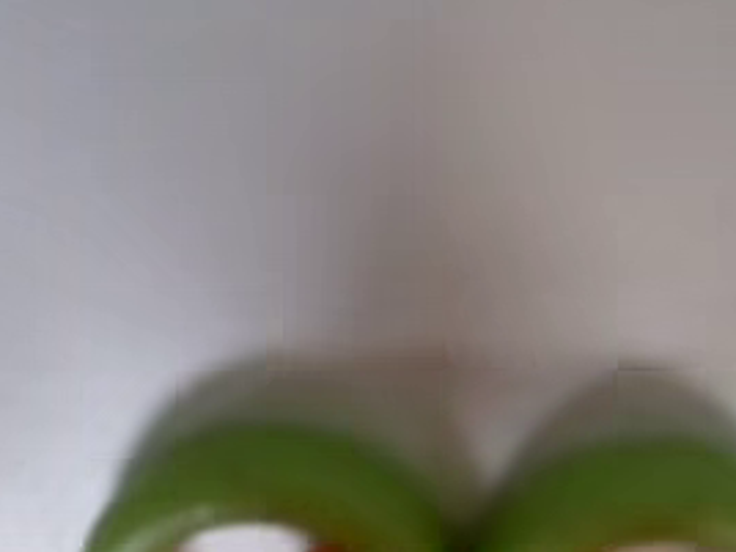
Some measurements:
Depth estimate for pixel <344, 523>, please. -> Pixel <344, 523> sits about 9.0 cm away.
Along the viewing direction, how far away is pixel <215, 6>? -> Roughly 10.1 cm.
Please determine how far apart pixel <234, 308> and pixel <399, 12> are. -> Close to 3.9 cm.
